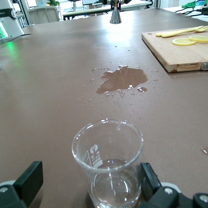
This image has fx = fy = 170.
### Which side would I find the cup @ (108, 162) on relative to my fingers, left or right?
right

